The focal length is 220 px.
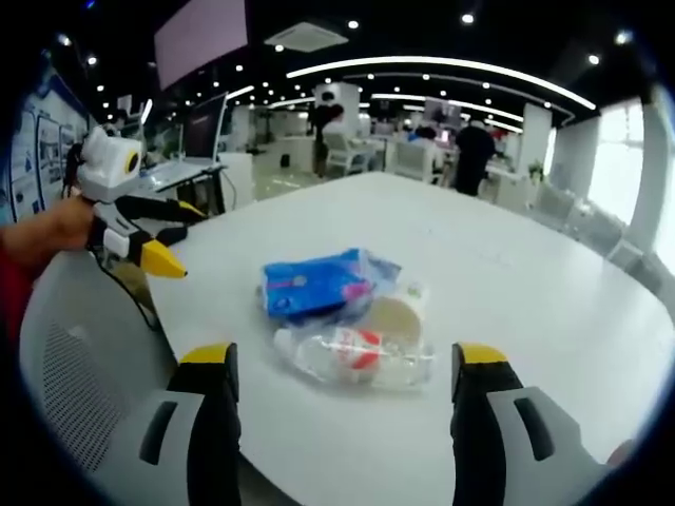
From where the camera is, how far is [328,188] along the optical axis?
2.876ft

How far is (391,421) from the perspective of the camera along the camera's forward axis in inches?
6.94

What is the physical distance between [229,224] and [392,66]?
542.8 cm

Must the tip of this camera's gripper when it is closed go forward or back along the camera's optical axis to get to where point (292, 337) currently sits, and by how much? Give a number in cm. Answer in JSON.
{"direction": "forward", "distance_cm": 10.7}

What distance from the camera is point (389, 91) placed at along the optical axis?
4556 millimetres

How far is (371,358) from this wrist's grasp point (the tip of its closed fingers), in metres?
0.087

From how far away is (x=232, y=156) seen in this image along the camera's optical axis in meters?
1.869

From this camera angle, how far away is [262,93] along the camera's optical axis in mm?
4239

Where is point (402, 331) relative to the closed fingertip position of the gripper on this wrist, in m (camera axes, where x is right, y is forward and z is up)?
(0.060, 0.119, -0.043)

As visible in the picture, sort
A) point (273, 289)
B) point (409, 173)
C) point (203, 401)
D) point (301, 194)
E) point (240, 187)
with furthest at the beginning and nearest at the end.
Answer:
point (409, 173), point (240, 187), point (301, 194), point (273, 289), point (203, 401)

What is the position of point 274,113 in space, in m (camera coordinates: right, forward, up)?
(-1.625, 4.503, 3.262)

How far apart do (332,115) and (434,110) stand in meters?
1.510

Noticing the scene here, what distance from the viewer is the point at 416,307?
24.4 centimetres

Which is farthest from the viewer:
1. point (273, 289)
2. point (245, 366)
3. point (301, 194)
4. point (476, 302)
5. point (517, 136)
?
point (517, 136)

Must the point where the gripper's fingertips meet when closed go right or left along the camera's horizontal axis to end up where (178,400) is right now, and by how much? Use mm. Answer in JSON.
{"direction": "left", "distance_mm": 71}

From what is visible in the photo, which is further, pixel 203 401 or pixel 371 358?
pixel 371 358

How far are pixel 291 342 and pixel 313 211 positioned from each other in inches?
18.47

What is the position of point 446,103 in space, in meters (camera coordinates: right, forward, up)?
(1.527, 2.517, 2.127)

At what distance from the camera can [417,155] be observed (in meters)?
2.334

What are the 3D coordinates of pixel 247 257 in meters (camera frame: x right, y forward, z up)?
(-0.192, 0.424, -0.018)

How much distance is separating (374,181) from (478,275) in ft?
2.425

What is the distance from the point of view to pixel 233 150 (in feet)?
14.078

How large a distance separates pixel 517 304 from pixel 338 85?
571.7cm

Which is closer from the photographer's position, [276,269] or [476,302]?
[276,269]

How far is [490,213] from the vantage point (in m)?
0.777

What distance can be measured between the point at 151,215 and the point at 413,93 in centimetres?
609.3
